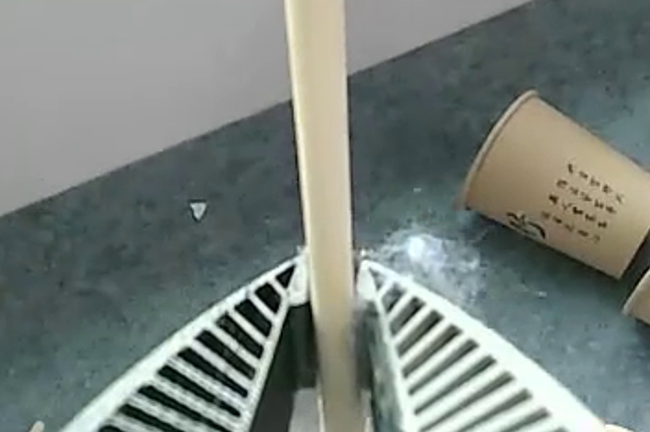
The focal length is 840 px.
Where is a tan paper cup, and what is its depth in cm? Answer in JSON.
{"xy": [543, 178], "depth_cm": 41.3}
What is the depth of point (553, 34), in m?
0.562
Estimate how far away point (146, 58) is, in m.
0.510
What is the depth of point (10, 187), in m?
0.530
